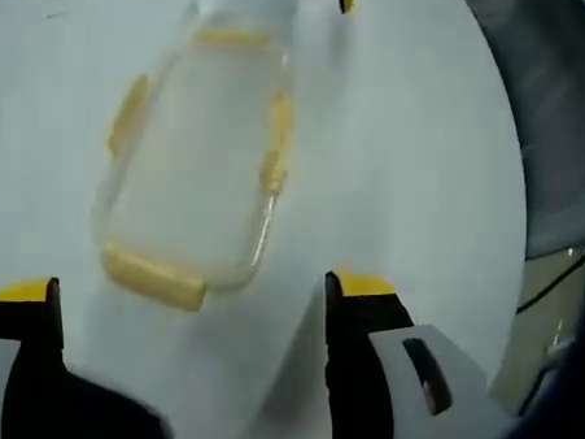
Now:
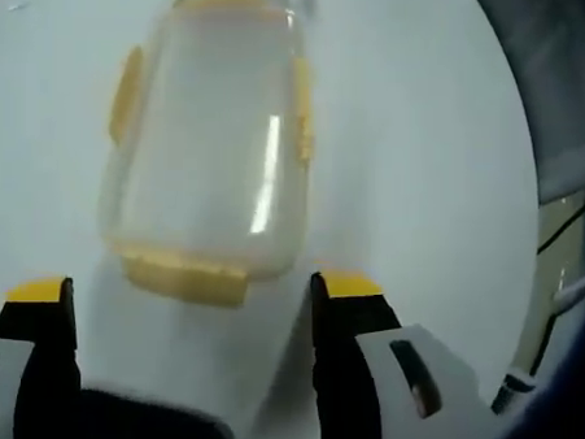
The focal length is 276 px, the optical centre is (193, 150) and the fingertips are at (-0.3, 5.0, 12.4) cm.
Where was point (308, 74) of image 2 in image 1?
[289, 114]
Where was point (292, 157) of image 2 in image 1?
[264, 187]
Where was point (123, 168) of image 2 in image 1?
[118, 179]
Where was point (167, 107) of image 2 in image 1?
[163, 130]
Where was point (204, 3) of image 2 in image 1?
[214, 37]
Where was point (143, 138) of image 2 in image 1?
[138, 155]
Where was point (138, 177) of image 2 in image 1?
[129, 189]
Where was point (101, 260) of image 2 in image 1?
[90, 259]
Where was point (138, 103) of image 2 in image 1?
[138, 123]
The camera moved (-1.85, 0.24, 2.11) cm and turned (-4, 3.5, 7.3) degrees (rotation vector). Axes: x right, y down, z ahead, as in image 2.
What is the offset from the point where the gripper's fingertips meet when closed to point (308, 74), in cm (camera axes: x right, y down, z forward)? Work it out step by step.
Same point in image 1: (289, 114)
Lens distortion: too large to triangulate
Depth by eye ≈ 15.8 cm
Right of the camera ≈ 7.1 cm
Down from the camera ≈ -4.7 cm
Offset = (right, down, depth) - fingertips = (7.1, -4.7, 15.8) - (-0.3, 5.0, 12.4) = (7.4, -9.7, 3.4) cm
Would the fingertips close on that exact spot? no
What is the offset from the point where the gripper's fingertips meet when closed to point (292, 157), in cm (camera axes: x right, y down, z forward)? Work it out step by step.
Same point in image 1: (264, 187)
Lens distortion: small
Without the rotation = (264, 187) rotated by (4, -3.5, -7.3) degrees = (249, 159)
Disparity in x = 249 - 292 = -43 px
Pixels from centre = 249 - 193 = 56 px
Depth = (focal length × move right - pixels from centre × move ahead) / disparity = (276 × (-1.85) - 56 × 2.11) / (-43) = (-510.6 - 118.16) / (-43) = -628.76 / (-43) = 14.6 cm
Right of the camera ≈ 5.5 cm
Down from the camera ≈ 0.4 cm
Offset = (right, down, depth) - fingertips = (5.5, 0.4, 14.6) - (-0.3, 5.0, 12.4) = (5.8, -4.6, 2.2) cm
Would the fingertips close on that exact spot? no
